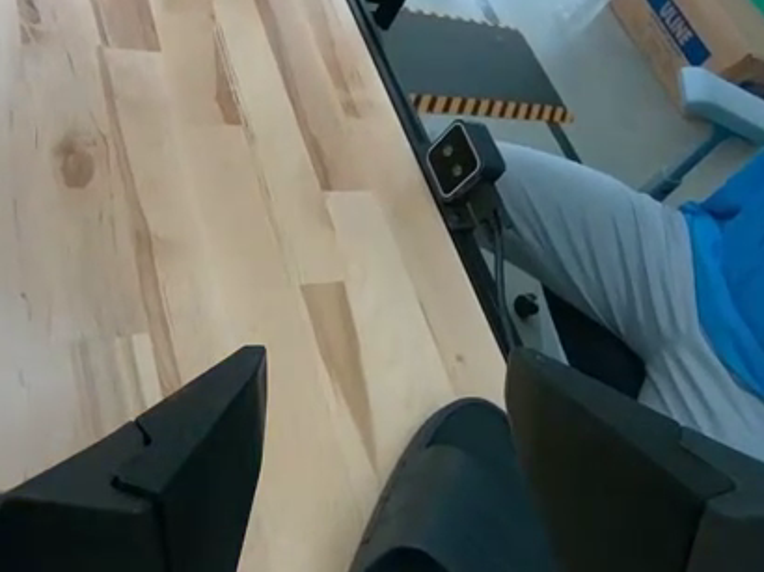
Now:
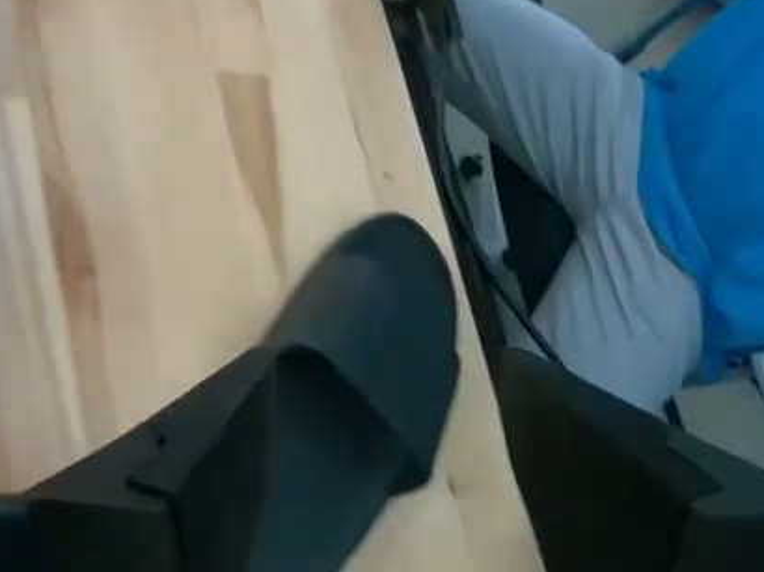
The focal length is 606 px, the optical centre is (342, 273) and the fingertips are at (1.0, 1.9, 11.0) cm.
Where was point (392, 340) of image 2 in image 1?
[487, 532]
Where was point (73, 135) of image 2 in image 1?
[187, 358]
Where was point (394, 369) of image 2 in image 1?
[493, 565]
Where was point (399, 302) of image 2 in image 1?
[489, 493]
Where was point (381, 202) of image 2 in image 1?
[457, 386]
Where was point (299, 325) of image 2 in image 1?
[398, 526]
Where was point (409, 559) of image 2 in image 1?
out of view
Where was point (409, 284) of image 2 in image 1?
[494, 472]
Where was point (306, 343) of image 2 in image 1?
[408, 544]
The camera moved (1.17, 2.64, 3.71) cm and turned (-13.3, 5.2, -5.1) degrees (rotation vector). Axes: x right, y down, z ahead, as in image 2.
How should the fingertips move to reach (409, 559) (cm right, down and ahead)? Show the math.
Match in image 1: out of view, so can't triangulate
Depth by eye ~ 31.1 cm
Right of the camera = (x - centre x) * depth / focal length = (409 - 342) * 31.1 / 606 = 3.4 cm
Down from the camera = (y - centre y) * depth / focal length = (559 - 273) * 31.1 / 606 = 14.7 cm
From the fingertips = (right, down, depth) - fingertips = (3.4, 14.7, 31.1) - (1.0, 1.9, 11.0) = (2.4, 12.8, 20.1) cm
If I closed now, would that point be between the fingertips? no
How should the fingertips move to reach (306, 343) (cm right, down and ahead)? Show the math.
Match in image 1: (408, 544)
Lens distortion: small
Without the rotation = (408, 544) rotated by (13.3, -5.2, 5.1) degrees = (333, 390)
Parallax in y = 390 - 343 = 47 px
Pixels from centre = 390 - 273 = 117 px
Depth = (focal length * move down - pixels from centre * move ahead) / parallax = (606 * 2.64 - 117 * 3.71) / 47 = (1599.84 - 434.07) / 47 = 1165.77 / 47 = 24.8 cm
Right of the camera = (x - centre x) * depth / focal length = (306 - 342) * 24.8 / 606 = -1.5 cm
Down from the camera = (y - centre y) * depth / focal length = (343 - 273) * 24.8 / 606 = 2.9 cm
From the fingertips = (right, down, depth) - fingertips = (-1.5, 2.9, 24.8) - (1.0, 1.9, 11.0) = (-2.5, 1.0, 13.8) cm
If I closed now, would that point be between the fingertips? no
